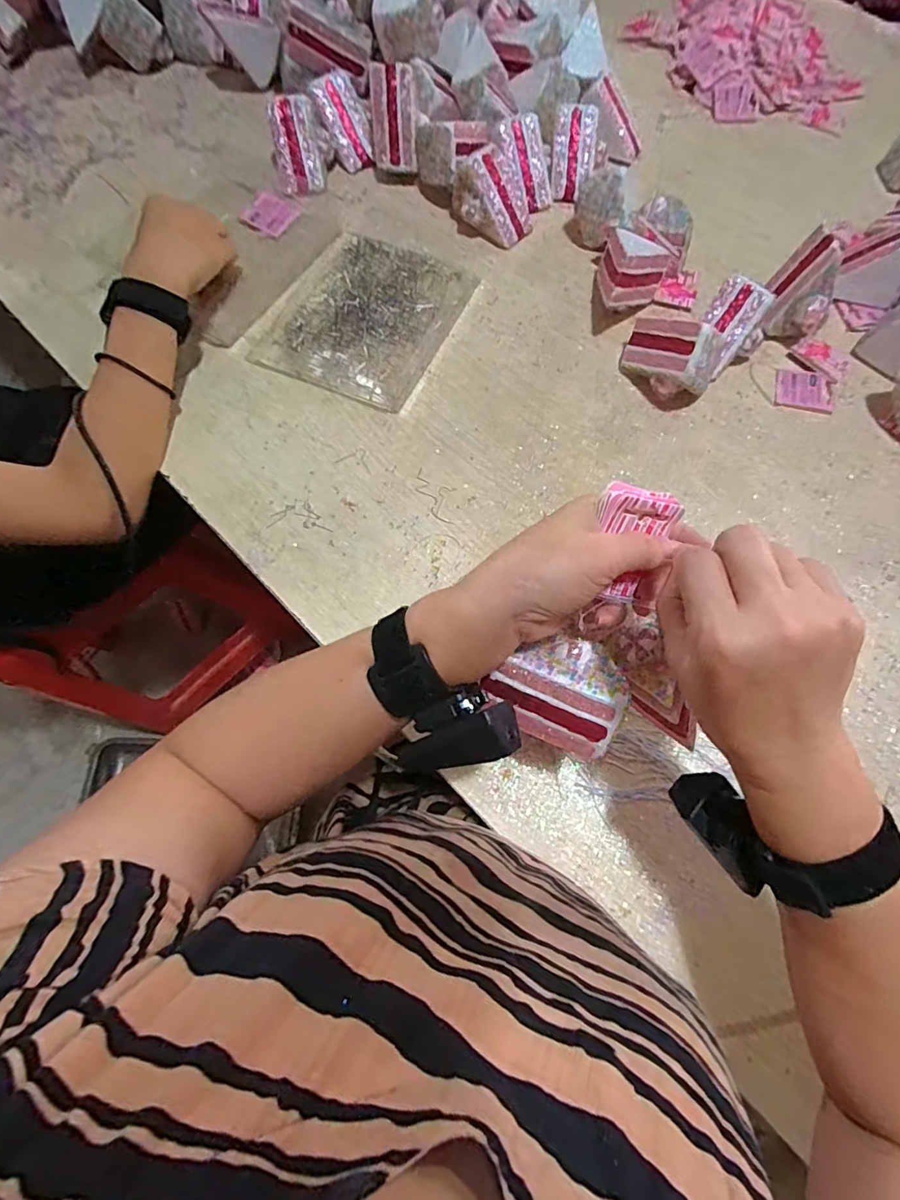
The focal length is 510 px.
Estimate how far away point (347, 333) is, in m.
0.543
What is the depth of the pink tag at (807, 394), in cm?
52.7
